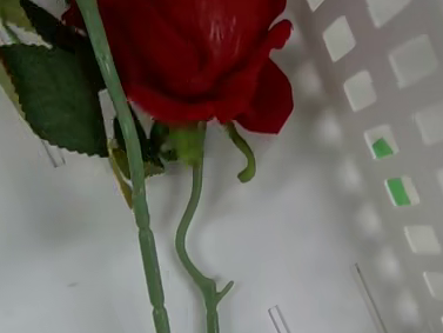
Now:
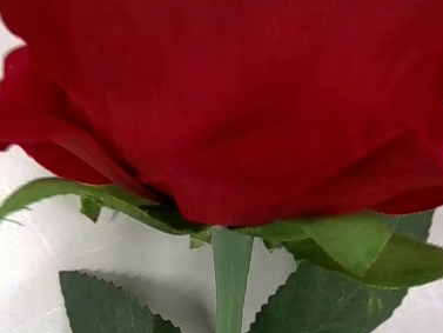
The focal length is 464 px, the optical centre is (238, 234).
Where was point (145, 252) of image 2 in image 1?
out of view
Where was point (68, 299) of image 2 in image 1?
out of view
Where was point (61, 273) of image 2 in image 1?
out of view
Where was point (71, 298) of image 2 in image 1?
out of view
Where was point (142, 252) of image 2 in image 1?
out of view
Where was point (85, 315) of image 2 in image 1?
out of view
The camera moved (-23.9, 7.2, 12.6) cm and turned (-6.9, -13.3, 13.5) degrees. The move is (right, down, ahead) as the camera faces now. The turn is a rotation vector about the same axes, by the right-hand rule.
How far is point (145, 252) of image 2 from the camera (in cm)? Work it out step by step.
In image 1: out of view, so can't triangulate
Estimated depth ≈ 12.6 cm
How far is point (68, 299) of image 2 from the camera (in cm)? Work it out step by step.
In image 1: out of view, so can't triangulate
Estimated depth ≈ 12.6 cm
